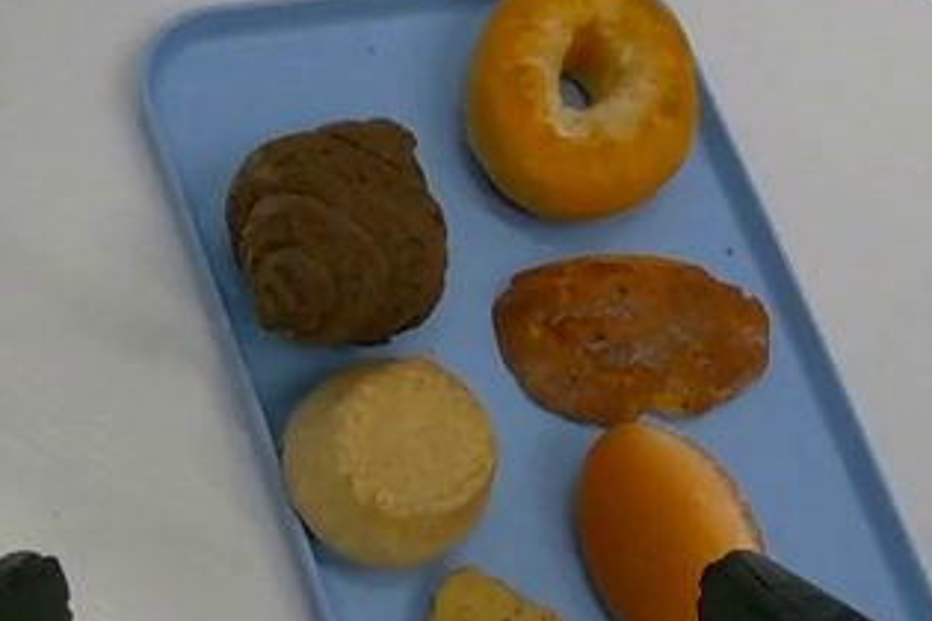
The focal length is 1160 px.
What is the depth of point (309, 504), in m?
0.336
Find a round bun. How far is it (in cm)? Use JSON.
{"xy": [389, 459], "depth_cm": 33.5}
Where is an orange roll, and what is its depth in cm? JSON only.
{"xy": [664, 536], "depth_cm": 35.6}
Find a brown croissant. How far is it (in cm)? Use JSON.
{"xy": [332, 226], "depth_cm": 32.5}
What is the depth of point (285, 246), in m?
0.320
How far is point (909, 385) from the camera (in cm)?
46.2
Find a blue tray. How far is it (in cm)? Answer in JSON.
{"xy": [214, 51], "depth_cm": 40.2}
